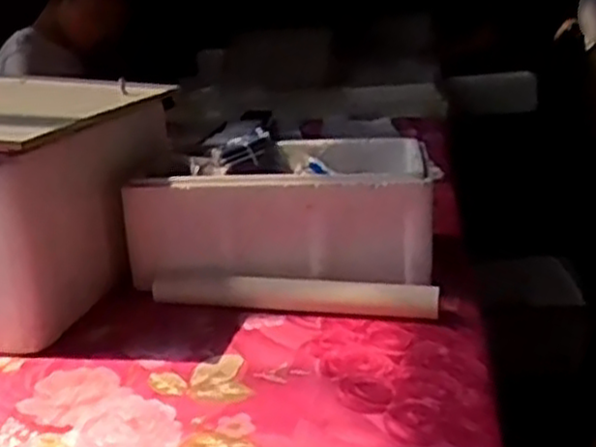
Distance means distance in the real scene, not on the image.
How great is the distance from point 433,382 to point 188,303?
32.6 centimetres

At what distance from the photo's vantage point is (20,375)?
787 mm

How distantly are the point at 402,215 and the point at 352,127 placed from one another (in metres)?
1.10

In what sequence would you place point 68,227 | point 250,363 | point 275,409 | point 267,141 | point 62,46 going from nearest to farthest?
point 275,409 < point 250,363 < point 68,227 < point 267,141 < point 62,46

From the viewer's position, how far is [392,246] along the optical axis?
35.43 inches

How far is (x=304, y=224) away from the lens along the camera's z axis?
2.955ft

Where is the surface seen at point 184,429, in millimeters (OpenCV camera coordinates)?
(-104, 188, 689)

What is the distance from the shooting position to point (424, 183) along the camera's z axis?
0.89 metres

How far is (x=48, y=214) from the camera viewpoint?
2.757 ft

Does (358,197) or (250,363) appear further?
(358,197)

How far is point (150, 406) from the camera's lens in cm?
72.6

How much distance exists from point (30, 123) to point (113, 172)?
144 millimetres

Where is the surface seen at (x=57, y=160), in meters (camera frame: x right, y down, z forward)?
(-0.271, -0.071, 0.848)

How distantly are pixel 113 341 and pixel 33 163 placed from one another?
0.22 m

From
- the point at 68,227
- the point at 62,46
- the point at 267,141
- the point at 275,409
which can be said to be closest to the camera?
the point at 275,409

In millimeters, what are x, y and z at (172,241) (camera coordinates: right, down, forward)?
(-155, 22, 934)

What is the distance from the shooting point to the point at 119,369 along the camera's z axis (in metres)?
0.79

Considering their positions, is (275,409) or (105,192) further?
(105,192)

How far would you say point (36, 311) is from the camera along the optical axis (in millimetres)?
822

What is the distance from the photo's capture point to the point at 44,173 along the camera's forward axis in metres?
0.82

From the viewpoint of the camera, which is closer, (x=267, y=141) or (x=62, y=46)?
(x=267, y=141)

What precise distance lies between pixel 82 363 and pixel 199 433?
197 millimetres

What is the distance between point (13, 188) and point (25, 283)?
106 millimetres
